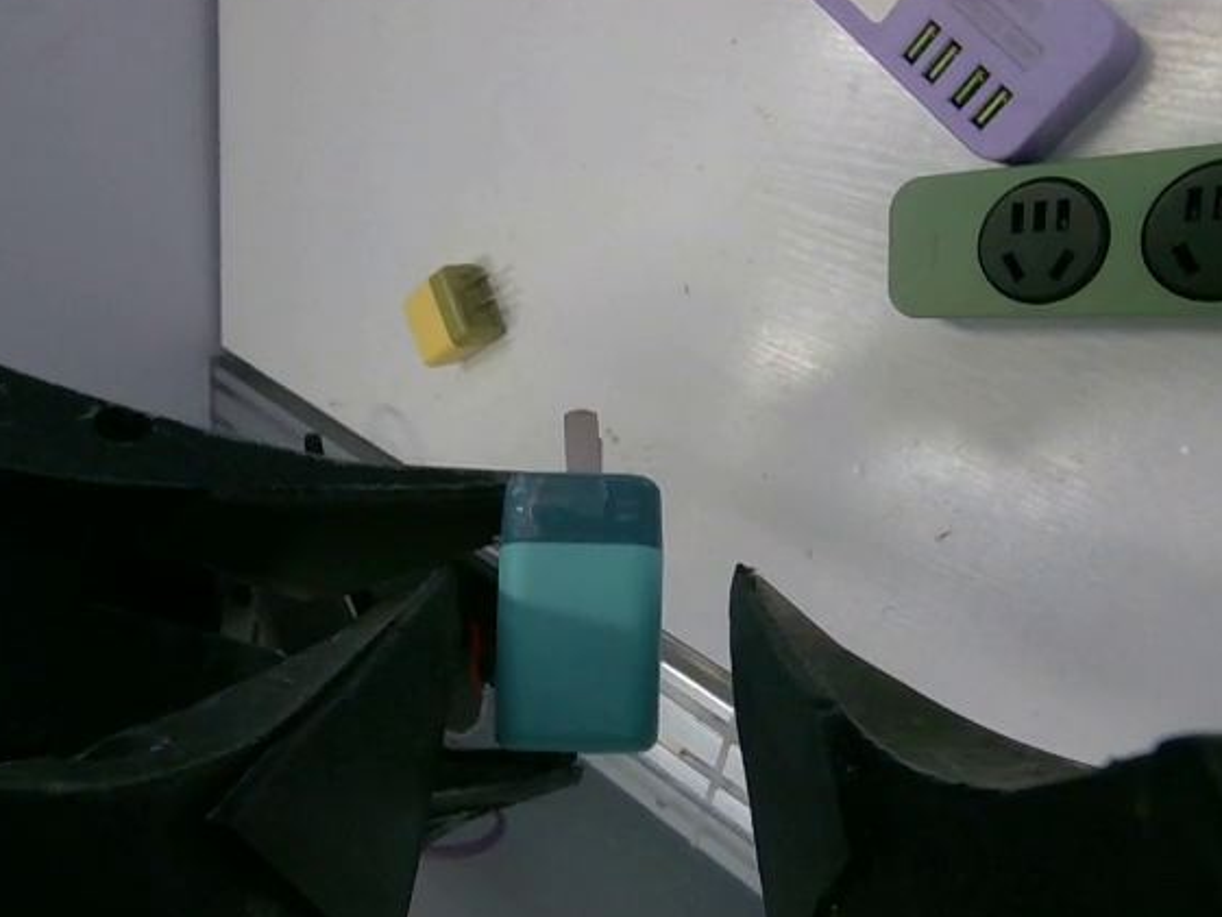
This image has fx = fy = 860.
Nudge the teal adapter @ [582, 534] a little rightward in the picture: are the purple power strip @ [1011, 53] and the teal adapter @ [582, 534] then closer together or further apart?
closer together
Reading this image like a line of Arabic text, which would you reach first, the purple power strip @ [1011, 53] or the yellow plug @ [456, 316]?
the purple power strip
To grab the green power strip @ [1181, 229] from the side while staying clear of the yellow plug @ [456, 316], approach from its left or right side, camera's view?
right
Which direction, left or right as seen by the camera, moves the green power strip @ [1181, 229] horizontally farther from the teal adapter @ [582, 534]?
right
